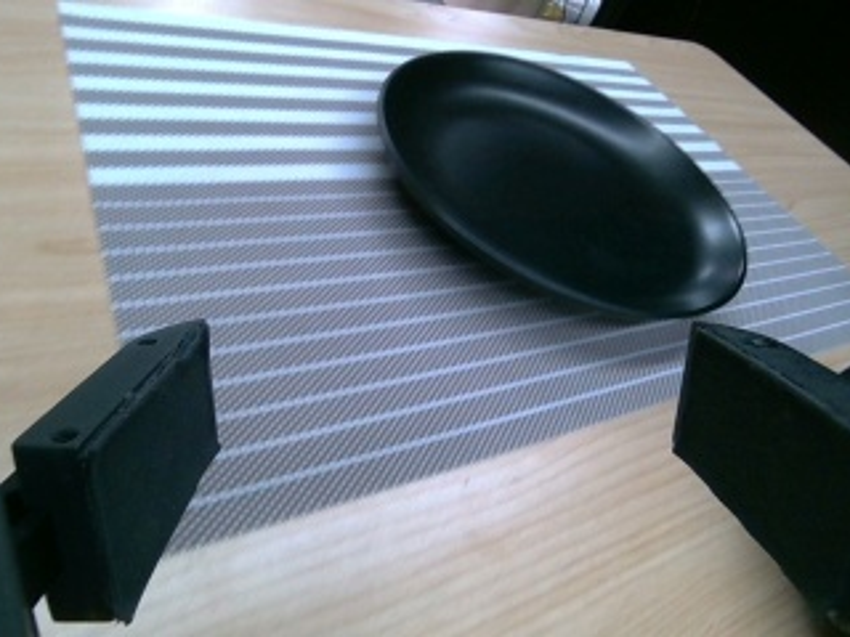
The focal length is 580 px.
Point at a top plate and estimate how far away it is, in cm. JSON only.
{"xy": [551, 179], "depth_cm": 33.2}
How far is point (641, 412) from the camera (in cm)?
24.9
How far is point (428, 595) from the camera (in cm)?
17.3
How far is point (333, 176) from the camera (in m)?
0.283
